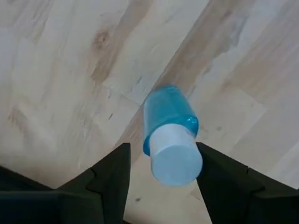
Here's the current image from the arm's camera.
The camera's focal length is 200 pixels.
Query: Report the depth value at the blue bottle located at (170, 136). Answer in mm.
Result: I'd estimate 94 mm.
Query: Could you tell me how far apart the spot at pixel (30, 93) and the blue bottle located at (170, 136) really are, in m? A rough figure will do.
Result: Somewhere around 0.14 m.
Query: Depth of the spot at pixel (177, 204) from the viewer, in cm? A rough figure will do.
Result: 23 cm, roughly.
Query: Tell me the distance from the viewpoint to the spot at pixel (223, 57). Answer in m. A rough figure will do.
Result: It's roughly 0.17 m from the lens.
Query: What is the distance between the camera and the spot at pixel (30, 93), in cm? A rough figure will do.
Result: Maybe 17 cm.
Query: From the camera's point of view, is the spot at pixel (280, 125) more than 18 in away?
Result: No
